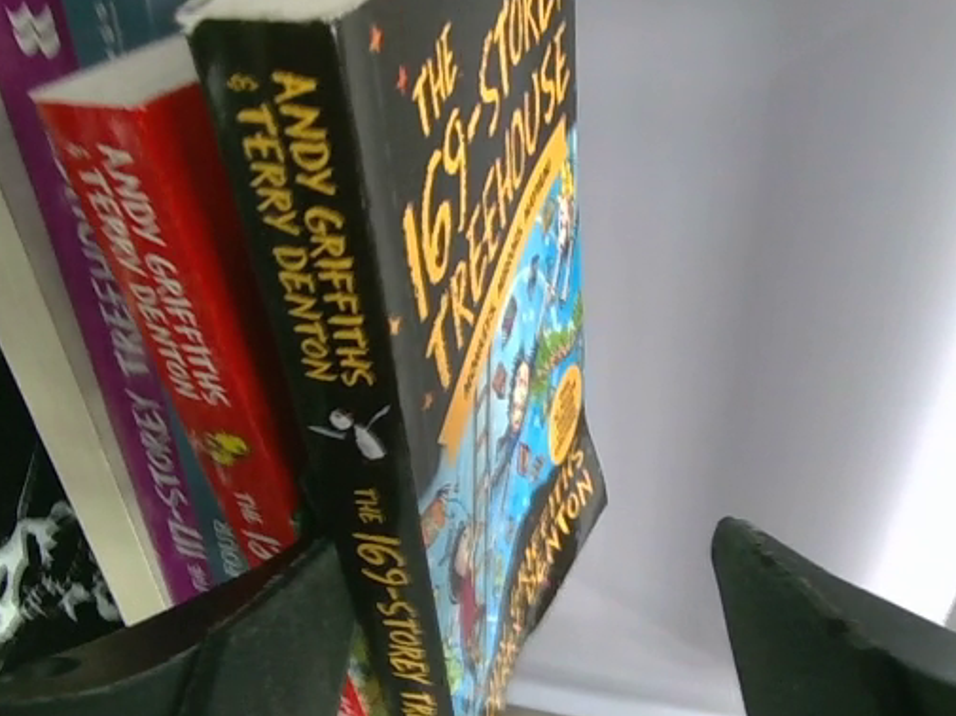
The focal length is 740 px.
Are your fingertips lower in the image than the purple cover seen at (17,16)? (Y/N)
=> Y
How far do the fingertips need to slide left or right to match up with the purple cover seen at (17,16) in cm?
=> Left: 8.1 cm
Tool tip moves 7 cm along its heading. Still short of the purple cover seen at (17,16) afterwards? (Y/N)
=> N
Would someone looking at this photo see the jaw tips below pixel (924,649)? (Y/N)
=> N
